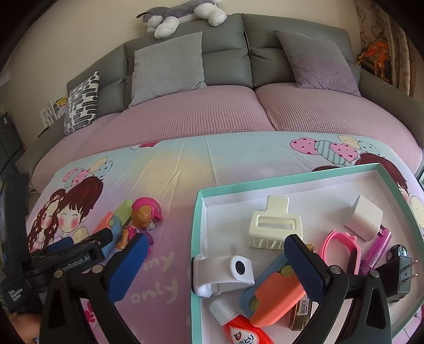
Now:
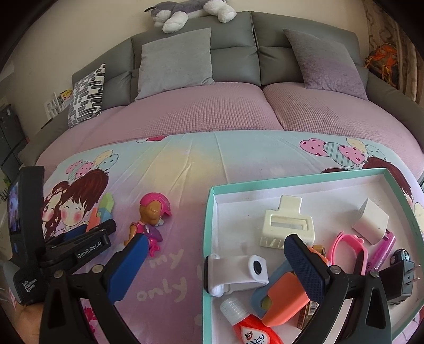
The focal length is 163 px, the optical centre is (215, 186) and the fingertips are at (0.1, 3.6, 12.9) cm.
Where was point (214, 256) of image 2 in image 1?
[199, 257]
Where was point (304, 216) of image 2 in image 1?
[292, 216]
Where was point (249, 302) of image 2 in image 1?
[238, 302]
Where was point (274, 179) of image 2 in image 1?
[262, 180]
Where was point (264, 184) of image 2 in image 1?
[251, 186]
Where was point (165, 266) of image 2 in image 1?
[157, 269]
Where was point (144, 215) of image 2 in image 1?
[135, 219]
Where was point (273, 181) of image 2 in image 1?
[261, 182]
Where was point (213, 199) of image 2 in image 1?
[201, 202]
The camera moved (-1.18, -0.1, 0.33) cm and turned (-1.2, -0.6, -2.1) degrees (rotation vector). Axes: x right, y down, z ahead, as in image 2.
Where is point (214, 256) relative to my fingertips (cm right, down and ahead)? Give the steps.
In image 1: (199, 257)
Lens distortion: small
With the camera's turn undone = (199, 257) rotated by (1.2, 0.6, 2.1) degrees = (198, 252)
Parallax in x = 198 - 214 = -16 px
Pixels from centre = 198 - 215 = -17 px
Depth = (focal length * move right - pixels from centre * move ahead) / parallax = (163 * (-1.18) - (-17) * 0.33) / (-16) = (-192.34 - (-5.61)) / (-16) = -186.73 / (-16) = 11.7 cm
Right of the camera: about -0.1 cm
Down from the camera: about 5.3 cm
Offset = (right, down, depth) - fingertips = (-0.1, 5.3, 11.7) - (0.1, 3.6, 12.9) = (-0.2, 1.7, -1.2) cm
Between the fingers? maybe
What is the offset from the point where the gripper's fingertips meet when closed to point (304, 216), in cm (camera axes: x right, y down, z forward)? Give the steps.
In image 1: (292, 216)
Lens distortion: too large to triangulate
Depth by eye: about 14.3 cm
Right of the camera: about 8.9 cm
Down from the camera: about 2.9 cm
Offset = (right, down, depth) - fingertips = (8.9, 2.9, 14.3) - (0.1, 3.6, 12.9) = (8.8, -0.7, 1.4) cm
Between the fingers? no
